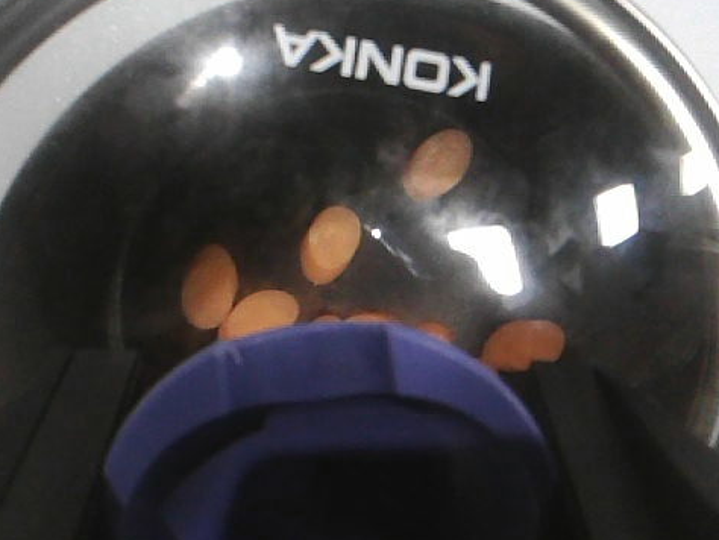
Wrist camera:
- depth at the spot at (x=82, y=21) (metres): 0.162
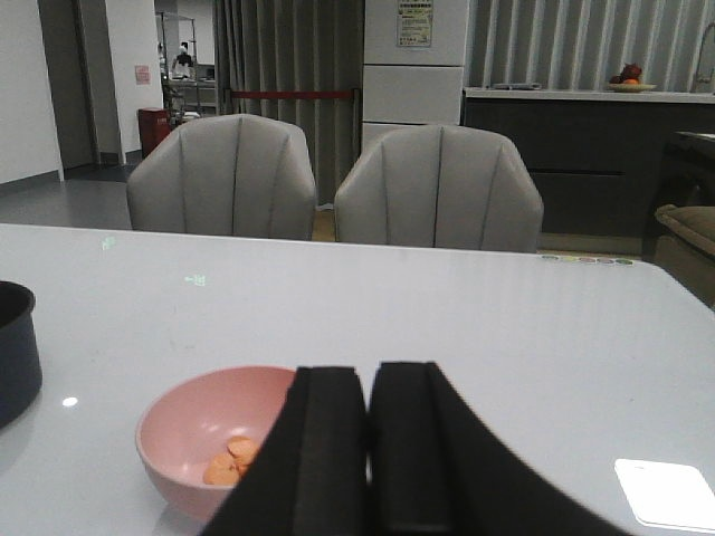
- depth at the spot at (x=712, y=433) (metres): 0.465
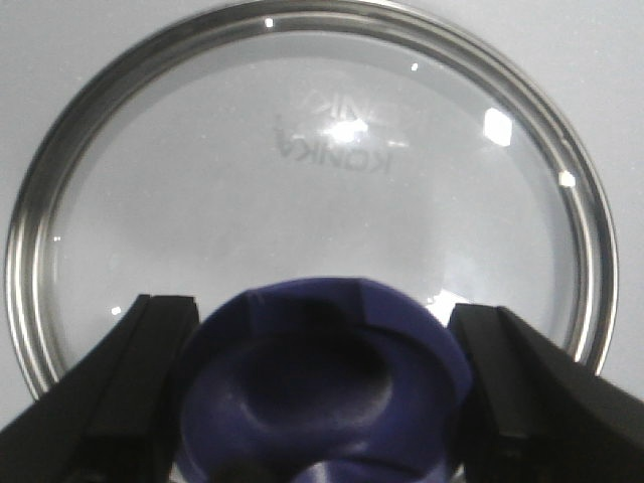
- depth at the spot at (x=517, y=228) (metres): 0.151
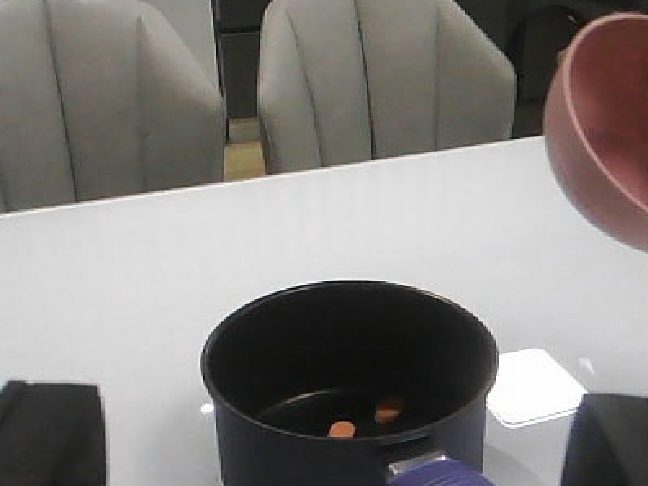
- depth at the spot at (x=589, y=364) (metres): 0.592
